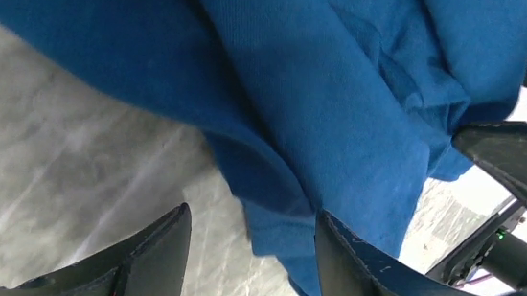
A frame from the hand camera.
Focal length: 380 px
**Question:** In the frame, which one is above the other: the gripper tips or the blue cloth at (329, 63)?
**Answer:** the blue cloth at (329, 63)

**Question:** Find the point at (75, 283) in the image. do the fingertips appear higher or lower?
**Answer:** higher

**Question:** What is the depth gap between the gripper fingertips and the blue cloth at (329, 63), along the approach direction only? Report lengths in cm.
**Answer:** 1.6

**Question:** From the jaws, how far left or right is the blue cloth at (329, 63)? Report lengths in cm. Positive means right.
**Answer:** +2.4

